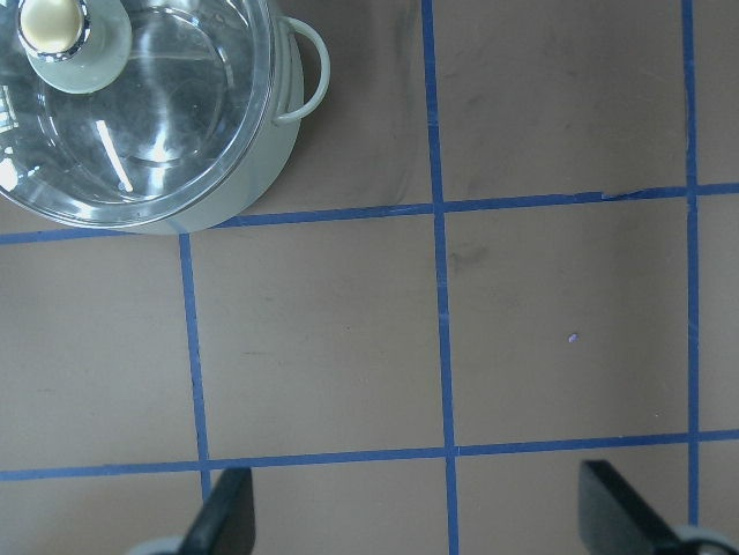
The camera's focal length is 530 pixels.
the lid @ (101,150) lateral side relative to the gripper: left
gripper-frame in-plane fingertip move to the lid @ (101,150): 0.232 meters left, 0.135 meters up
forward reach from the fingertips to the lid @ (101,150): 0.284 meters
